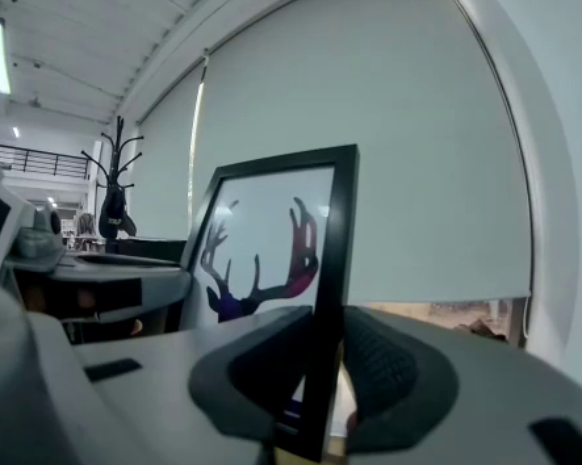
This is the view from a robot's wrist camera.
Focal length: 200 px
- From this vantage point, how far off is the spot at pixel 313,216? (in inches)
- Looks like 5.2 in.
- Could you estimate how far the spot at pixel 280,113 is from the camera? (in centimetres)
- Close to 84.6 cm.
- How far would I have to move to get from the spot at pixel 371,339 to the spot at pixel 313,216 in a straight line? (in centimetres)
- About 8.2 cm.
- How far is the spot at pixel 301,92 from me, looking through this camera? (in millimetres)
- It's roughly 778 mm from the lens.
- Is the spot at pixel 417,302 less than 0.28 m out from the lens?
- No.
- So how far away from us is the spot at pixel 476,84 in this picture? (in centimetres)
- About 38.4 cm from the camera.
